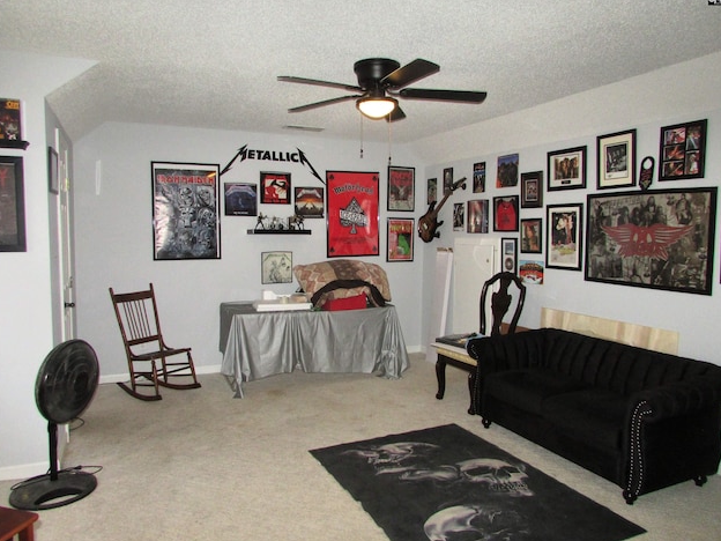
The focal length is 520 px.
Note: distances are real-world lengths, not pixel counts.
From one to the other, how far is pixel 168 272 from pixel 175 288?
192 millimetres

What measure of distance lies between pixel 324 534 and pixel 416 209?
186 inches

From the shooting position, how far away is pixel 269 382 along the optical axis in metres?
5.52

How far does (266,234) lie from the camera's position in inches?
238

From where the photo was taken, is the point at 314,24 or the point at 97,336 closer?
the point at 314,24

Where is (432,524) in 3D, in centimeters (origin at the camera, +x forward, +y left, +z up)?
(289, -40, -140)

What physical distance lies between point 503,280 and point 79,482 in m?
3.90

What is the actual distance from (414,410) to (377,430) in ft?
1.85

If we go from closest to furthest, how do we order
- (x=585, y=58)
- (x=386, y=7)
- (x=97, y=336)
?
(x=386, y=7) < (x=585, y=58) < (x=97, y=336)

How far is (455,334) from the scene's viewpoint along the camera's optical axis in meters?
5.85

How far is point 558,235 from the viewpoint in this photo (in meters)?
4.78

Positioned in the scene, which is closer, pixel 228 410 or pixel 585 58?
pixel 585 58

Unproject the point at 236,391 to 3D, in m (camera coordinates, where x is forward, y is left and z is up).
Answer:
(5.02, 1.19, -1.16)

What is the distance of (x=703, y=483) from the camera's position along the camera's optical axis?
10.9 feet

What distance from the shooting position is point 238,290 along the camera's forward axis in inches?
237

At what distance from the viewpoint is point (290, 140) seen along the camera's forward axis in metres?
6.13

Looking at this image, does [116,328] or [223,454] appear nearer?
[223,454]

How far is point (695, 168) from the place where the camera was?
364cm

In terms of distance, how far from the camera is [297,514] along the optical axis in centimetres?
298

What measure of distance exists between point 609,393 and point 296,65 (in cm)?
314

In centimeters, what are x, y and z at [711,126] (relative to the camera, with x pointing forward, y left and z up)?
(355, -238, 98)

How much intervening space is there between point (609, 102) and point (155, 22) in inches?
127

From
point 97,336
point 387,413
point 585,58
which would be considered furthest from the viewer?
point 97,336
